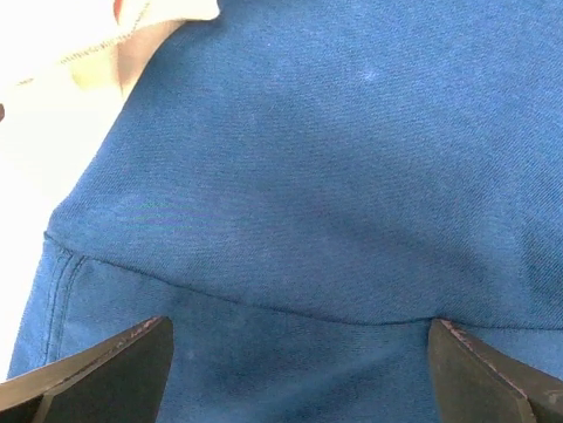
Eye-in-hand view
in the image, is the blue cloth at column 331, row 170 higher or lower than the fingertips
higher
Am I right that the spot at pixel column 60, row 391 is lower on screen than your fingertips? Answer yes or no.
yes
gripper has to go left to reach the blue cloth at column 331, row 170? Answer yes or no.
no
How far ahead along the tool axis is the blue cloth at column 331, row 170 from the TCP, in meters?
approximately 0.032 m
